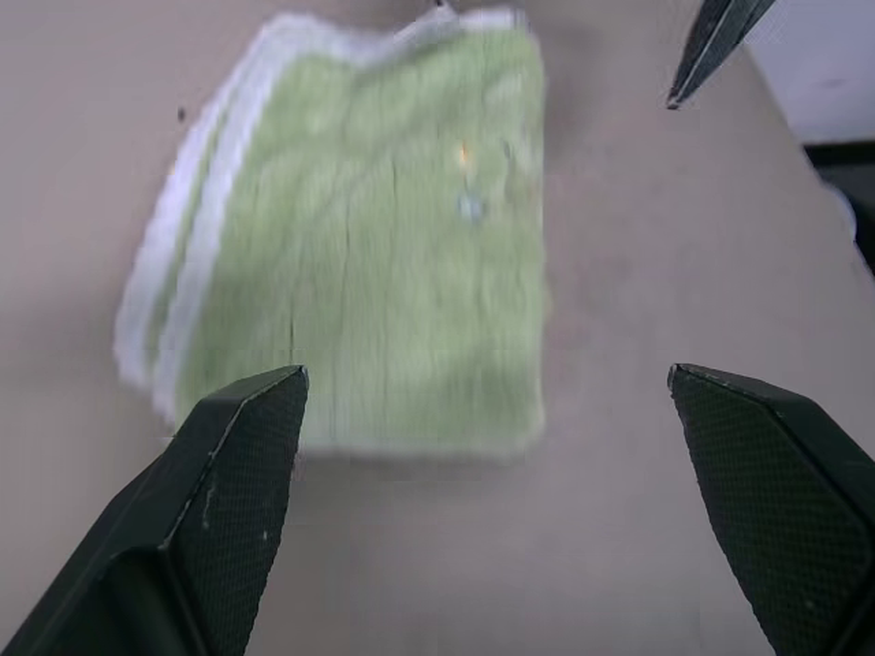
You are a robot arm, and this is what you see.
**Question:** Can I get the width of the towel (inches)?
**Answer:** 5.8

